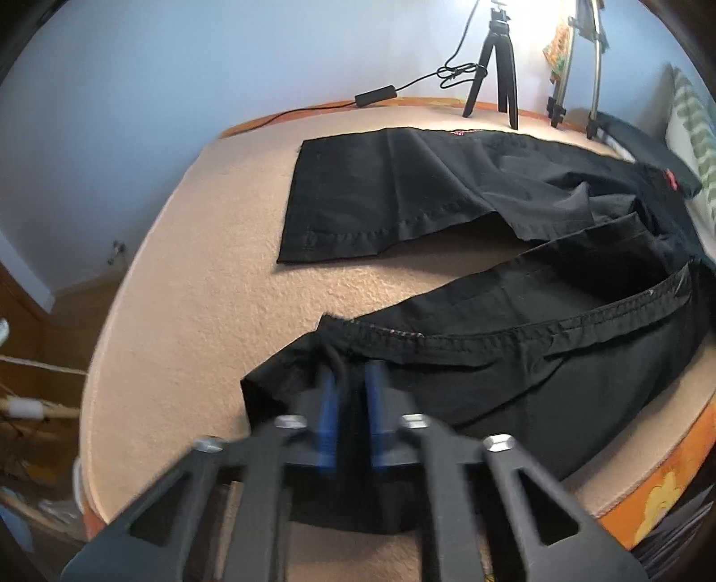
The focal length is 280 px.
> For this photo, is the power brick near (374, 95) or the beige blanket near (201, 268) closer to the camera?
The beige blanket sits closer.
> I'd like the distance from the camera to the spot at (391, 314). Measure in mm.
The camera is 148 mm from the spot at (391, 314).
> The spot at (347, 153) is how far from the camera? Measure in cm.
It's about 26.1 cm away.
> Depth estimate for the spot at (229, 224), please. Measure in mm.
Depth: 223 mm.
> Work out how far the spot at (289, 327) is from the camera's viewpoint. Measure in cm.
It's roughly 15.7 cm from the lens.
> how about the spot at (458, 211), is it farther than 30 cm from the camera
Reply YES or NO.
NO
